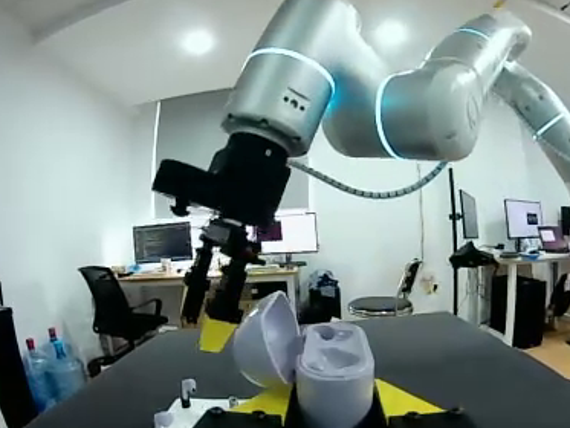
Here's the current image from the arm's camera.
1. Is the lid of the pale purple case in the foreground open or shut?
It is open.
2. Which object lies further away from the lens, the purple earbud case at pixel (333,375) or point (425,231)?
point (425,231)
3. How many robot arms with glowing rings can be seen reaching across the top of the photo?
There is one robot arm.
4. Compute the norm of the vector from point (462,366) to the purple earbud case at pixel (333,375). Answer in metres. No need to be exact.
0.4m
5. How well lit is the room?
Brightly lit
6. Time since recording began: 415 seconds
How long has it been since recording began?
It has been 415 seconds since recording began.
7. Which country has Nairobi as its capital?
Kenya
